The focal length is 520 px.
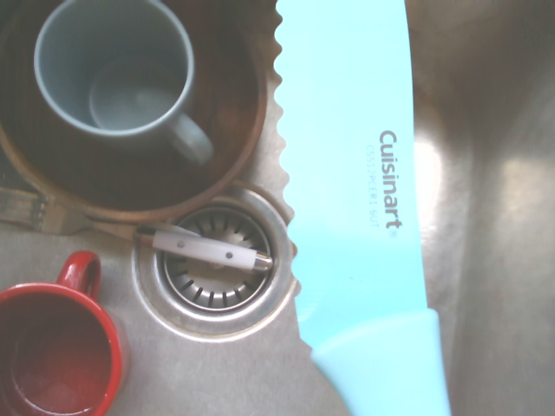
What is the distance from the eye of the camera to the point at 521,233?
29.5 centimetres

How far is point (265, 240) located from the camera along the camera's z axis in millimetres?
361

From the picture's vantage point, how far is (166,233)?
0.349 meters

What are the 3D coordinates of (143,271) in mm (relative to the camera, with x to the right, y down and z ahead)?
(-90, 46, 353)

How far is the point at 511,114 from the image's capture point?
1.067 feet

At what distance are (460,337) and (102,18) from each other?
29.4cm

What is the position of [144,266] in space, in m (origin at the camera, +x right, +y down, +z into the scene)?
(-0.090, 0.043, 0.353)

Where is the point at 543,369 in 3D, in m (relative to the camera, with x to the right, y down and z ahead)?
(0.127, 0.080, 0.255)

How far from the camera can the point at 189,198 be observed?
0.341 metres

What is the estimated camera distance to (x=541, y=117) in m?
0.299

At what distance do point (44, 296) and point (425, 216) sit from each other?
0.816ft

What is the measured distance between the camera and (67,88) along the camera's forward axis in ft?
1.037

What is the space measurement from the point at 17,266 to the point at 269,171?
17.7 cm

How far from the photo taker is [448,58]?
0.355 meters

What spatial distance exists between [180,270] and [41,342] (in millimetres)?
96

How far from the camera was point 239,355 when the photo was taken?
0.345 m

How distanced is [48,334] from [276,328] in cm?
14.4

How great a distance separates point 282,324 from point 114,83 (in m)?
0.196
